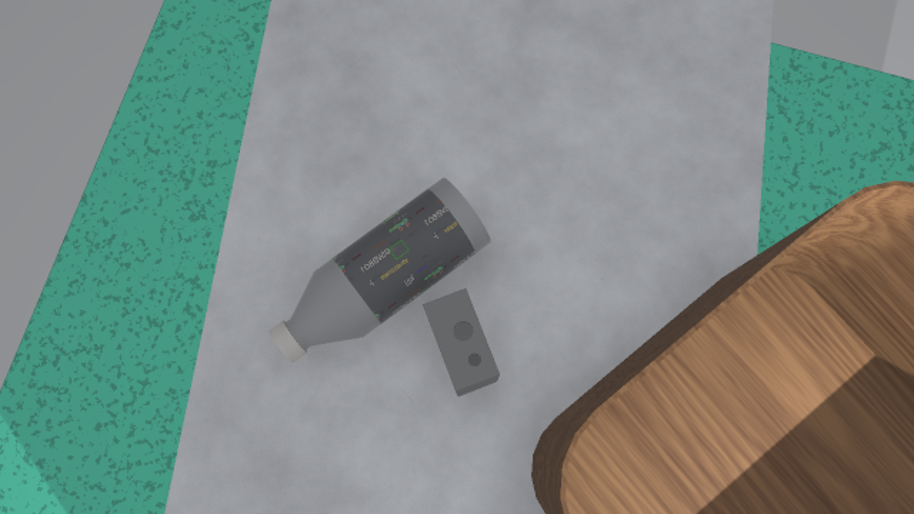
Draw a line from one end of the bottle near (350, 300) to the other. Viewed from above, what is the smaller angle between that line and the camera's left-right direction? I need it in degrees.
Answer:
approx. 37 deg
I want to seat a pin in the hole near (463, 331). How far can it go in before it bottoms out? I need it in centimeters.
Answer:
approx. 0.4 centimetres
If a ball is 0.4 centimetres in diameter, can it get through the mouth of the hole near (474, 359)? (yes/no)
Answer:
yes
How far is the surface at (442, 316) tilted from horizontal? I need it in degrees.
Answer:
approx. 0 deg
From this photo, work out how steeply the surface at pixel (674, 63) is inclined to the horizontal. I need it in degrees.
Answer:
approx. 0 deg
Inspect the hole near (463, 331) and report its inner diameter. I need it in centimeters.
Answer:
approx. 1.4 centimetres
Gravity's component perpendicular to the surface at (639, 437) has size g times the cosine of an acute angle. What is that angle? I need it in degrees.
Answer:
approx. 0 deg
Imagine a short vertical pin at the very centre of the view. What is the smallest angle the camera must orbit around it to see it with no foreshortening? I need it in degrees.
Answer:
approx. 78 deg
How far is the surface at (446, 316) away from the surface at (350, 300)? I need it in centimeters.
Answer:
approx. 7.3 centimetres
